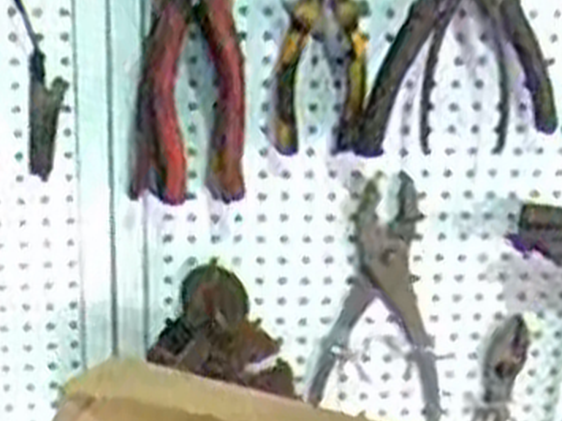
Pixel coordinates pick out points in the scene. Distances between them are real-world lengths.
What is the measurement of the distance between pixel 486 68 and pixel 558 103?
6.5 centimetres

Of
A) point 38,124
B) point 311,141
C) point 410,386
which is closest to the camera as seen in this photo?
point 38,124

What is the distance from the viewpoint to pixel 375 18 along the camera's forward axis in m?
0.784

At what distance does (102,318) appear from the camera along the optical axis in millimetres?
876

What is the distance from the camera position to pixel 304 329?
891mm

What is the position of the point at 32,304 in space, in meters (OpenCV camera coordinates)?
(-0.176, 0.067, 0.859)

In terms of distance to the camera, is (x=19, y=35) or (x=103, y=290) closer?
(x=19, y=35)

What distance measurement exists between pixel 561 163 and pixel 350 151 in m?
0.152

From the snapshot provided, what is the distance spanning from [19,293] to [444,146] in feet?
1.028

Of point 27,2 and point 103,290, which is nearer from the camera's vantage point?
point 27,2

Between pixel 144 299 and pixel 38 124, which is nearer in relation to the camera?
pixel 38 124

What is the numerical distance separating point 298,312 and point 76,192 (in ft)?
0.602

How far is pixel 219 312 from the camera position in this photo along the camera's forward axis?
815 millimetres

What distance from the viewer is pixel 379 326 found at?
89.8 centimetres

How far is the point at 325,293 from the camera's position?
879 mm

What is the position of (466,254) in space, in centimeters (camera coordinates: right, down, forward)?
(13.4, 3.2, 88.0)

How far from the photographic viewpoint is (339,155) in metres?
0.833

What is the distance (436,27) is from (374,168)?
107 millimetres

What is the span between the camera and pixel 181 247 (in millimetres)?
852

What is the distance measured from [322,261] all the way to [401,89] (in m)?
0.140

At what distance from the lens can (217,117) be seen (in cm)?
80.6

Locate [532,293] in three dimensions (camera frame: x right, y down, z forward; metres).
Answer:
(0.184, 0.061, 0.890)

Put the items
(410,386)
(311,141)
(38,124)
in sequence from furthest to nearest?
(410,386)
(311,141)
(38,124)
